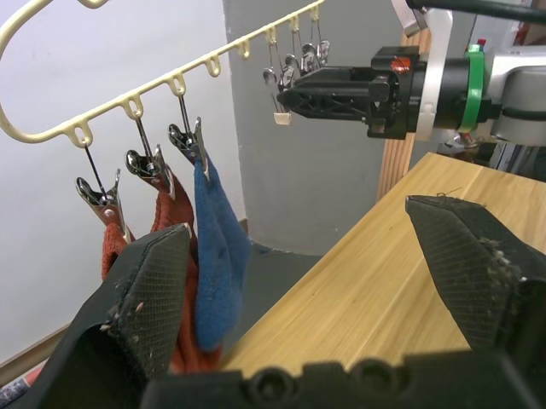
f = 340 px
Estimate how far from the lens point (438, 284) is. 9.2 cm.
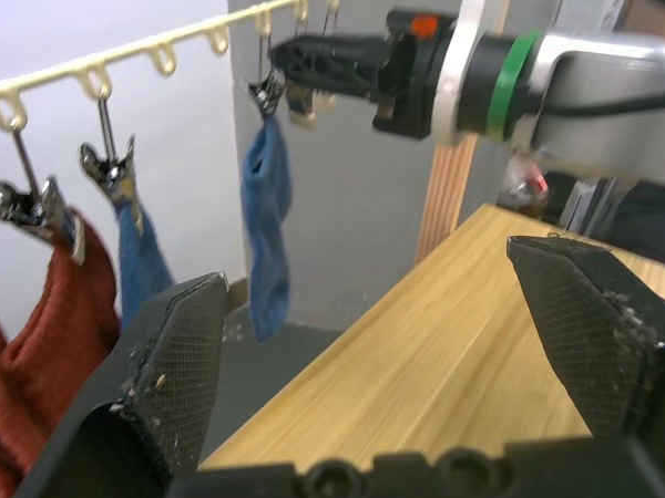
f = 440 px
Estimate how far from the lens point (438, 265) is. 50.3 cm.
